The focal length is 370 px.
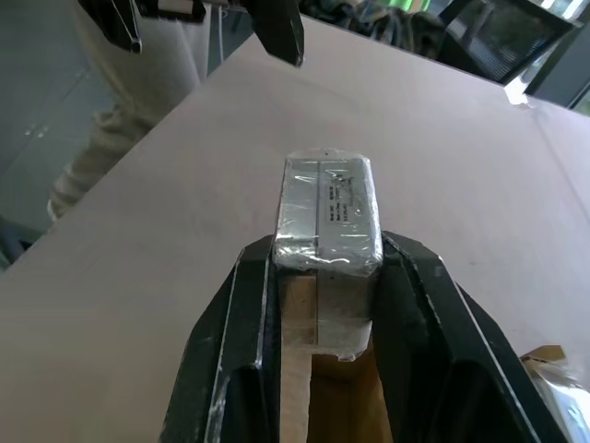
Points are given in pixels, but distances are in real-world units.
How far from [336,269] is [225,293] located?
24mm

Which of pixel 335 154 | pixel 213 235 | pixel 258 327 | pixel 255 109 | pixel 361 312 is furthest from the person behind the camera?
pixel 255 109

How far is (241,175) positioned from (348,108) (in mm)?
167

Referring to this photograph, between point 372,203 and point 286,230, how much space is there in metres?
0.024

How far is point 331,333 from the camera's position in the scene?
0.092 metres

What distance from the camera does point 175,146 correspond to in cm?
26.7

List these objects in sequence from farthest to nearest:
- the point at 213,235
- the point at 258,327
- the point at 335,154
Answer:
the point at 213,235 → the point at 335,154 → the point at 258,327

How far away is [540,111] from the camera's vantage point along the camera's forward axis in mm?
507

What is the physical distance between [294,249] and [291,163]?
37 mm

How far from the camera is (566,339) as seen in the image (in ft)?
0.707

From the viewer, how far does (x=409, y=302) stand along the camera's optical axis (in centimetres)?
6.7

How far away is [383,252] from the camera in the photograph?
0.267 feet

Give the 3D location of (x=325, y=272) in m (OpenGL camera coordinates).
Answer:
(0.008, -0.011, -0.079)

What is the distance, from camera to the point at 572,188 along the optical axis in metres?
0.362

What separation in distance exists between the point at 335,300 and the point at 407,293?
0.065 ft

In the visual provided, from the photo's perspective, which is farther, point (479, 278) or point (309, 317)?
point (479, 278)

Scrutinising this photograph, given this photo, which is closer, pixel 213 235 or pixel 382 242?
pixel 382 242

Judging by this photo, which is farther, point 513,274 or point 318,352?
point 513,274

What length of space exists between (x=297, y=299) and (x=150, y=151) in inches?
8.28

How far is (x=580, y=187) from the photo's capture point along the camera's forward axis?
36.5 cm

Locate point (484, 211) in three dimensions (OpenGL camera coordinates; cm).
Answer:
(15.9, 0.7, -29.6)

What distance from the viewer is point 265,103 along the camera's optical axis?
0.339 meters

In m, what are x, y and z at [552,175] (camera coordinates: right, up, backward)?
(0.273, 0.047, -0.373)
